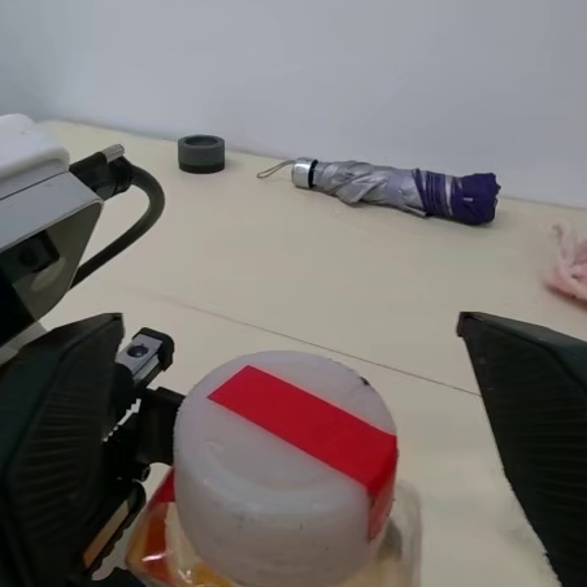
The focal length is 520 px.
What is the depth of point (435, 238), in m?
0.514
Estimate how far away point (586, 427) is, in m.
0.066
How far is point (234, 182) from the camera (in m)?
0.629
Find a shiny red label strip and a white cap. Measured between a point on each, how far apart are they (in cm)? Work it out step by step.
Shiny red label strip: at (359, 449), depth: about 8.6 cm
White cap: at (275, 520), depth: about 7.8 cm
Offset across the image: about 1.7 cm
Depth offset = 8.6 - 7.8 = 0.8 cm
Distance = sqrt(offset across the image^2 + depth offset^2) = sqrt(1.7^2 + 0.8^2) = 1.9 cm
